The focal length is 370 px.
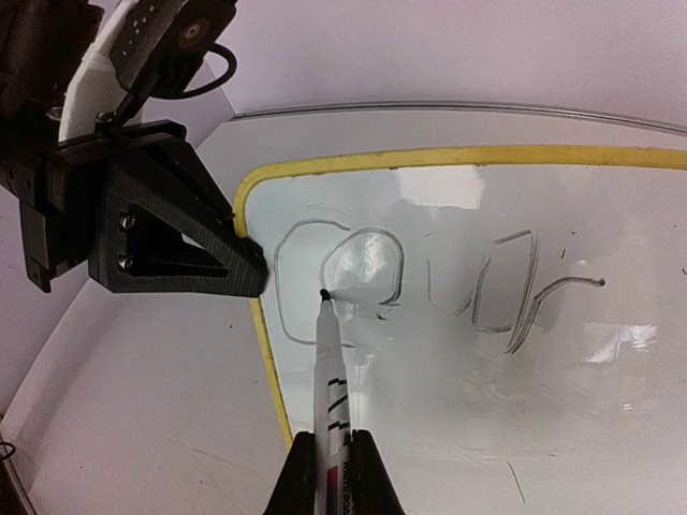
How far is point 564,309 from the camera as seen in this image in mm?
102

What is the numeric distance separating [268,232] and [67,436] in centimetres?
41.3

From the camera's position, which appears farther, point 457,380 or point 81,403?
point 81,403

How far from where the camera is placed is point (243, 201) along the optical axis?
0.458ft

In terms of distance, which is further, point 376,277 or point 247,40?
point 247,40

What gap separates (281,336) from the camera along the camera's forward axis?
0.155m

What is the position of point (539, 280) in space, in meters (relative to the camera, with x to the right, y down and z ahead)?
(0.063, 0.007, 0.103)

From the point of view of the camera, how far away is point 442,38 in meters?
0.439

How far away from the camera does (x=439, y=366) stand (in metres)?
0.128

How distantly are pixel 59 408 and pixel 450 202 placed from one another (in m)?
0.507

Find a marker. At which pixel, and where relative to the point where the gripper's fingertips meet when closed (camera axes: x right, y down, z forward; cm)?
[327, 354], offset (-0.5, -2.0, 2.3)

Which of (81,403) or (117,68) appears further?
(81,403)

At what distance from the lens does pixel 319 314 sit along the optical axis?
0.137 m

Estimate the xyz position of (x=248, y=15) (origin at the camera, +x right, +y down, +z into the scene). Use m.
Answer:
(-0.149, -0.416, 0.530)

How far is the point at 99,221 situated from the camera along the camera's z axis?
0.444ft

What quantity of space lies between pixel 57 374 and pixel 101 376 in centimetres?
11.1

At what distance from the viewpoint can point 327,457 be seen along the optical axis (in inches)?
3.22

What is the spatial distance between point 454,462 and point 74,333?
52.5cm
